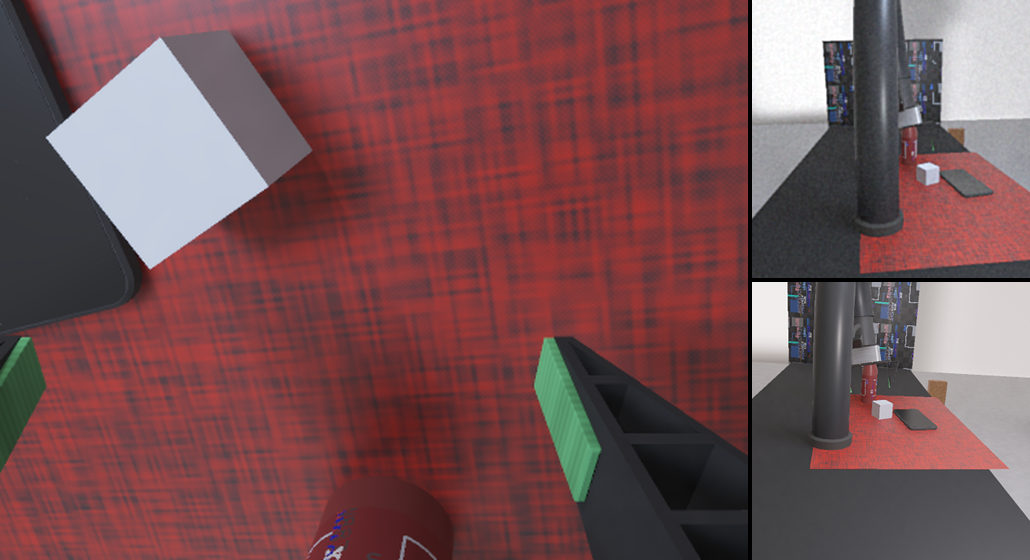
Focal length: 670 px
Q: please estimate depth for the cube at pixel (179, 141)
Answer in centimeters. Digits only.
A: 15.0
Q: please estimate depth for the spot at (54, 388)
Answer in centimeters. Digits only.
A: 23.6
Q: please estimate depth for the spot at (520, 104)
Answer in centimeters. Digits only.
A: 17.2
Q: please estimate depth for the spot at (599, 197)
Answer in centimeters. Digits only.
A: 17.8
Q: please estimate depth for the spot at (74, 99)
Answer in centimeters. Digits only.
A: 19.3
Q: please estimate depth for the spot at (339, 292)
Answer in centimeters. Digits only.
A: 20.2
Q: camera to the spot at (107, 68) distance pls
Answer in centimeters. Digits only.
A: 18.7
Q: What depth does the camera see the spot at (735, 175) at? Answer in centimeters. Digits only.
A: 17.0
